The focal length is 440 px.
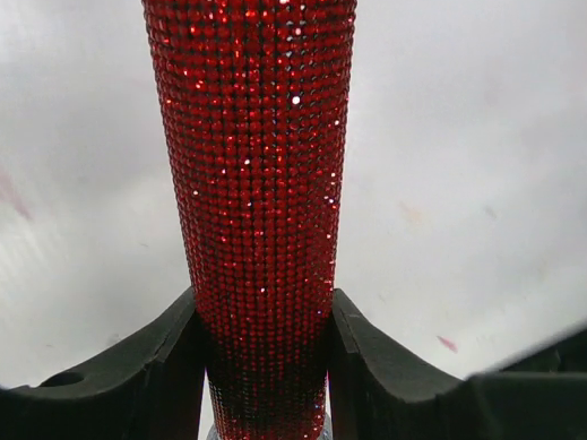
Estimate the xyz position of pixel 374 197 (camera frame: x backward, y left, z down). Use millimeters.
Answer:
(-262, -48, -13)

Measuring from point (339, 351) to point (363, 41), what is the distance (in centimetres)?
17.7

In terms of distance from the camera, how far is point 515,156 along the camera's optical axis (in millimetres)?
292

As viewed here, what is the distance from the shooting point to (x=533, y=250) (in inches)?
13.36

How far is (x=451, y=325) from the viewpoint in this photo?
33.9 cm

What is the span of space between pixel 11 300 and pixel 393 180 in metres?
0.209

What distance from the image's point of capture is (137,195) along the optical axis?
20.9cm

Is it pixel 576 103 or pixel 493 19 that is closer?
pixel 493 19

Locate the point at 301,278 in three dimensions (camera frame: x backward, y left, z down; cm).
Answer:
(-9.8, -0.2, 1.3)

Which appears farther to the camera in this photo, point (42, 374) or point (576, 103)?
point (576, 103)

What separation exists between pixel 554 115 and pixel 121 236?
27.6cm

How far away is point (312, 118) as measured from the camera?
0.262ft

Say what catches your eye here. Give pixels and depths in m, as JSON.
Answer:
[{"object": "glittery red handle", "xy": [257, 191], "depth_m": 0.083}]

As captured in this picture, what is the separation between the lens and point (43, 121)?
18.2cm

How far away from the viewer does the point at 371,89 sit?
23.4cm

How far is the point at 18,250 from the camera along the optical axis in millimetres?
198

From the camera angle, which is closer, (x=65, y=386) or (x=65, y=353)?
(x=65, y=386)

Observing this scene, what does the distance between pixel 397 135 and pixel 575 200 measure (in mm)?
179
